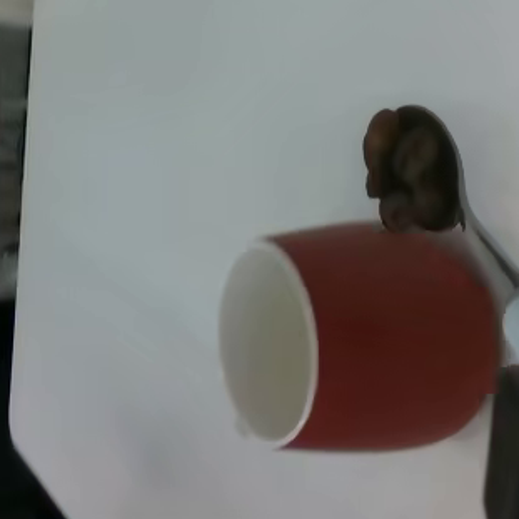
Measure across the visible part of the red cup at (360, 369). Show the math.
True size ≈ 8.5 cm
Edges: (360, 222), (360, 451)
Apparent size = 451 - 222 = 229 px
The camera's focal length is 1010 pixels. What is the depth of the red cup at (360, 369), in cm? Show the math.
Distance = focal length * true size / apparent size = 1010 * 8.5 / 229 = 37.5 cm
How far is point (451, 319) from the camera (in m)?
0.374
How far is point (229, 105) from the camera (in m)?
0.581
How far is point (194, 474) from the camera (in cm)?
61.9
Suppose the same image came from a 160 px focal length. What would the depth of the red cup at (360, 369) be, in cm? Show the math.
Distance = focal length * true size / apparent size = 160 * 8.5 / 229 = 5.9 cm
